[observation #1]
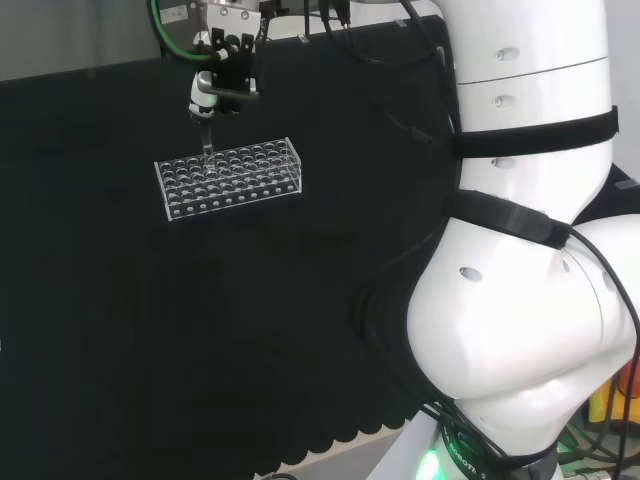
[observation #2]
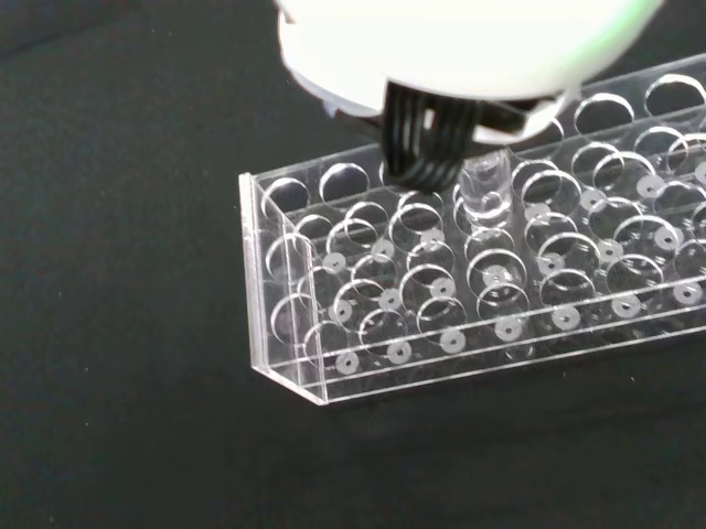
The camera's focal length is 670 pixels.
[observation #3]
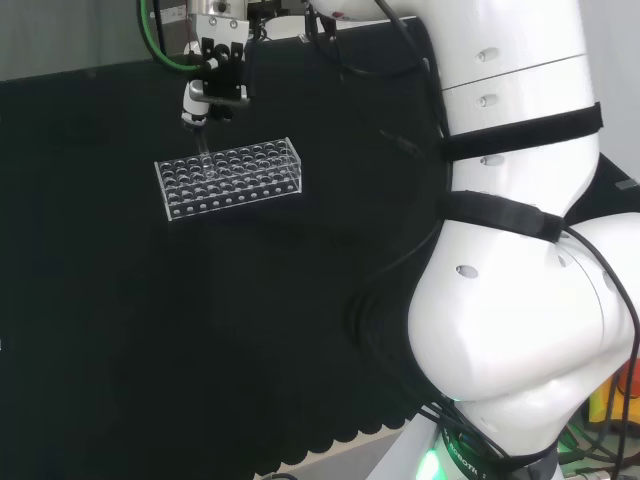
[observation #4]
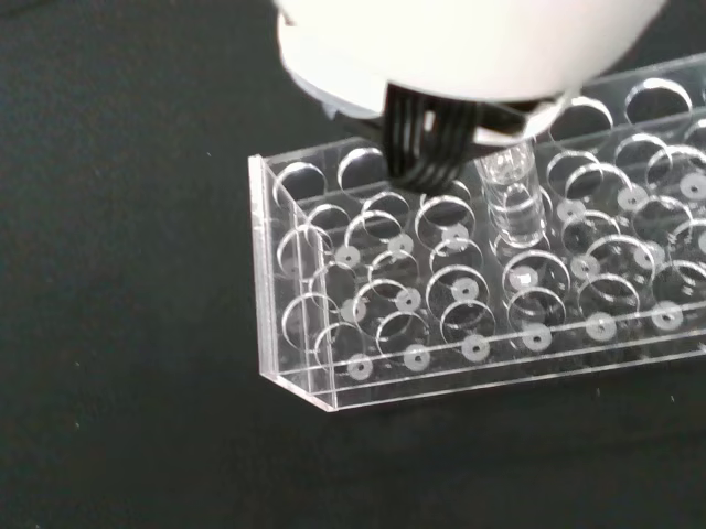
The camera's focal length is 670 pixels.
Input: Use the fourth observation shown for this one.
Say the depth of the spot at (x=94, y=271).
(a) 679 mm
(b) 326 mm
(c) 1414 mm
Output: (b)
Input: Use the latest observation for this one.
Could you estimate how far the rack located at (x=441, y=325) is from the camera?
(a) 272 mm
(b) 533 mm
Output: (a)
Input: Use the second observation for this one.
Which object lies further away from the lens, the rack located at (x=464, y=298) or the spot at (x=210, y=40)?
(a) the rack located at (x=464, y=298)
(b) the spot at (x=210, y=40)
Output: (b)
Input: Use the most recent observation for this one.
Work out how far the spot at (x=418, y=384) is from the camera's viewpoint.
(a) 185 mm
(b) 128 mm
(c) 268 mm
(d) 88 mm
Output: (c)
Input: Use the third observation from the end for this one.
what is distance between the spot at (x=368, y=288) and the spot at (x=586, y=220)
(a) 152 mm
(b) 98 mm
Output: (b)
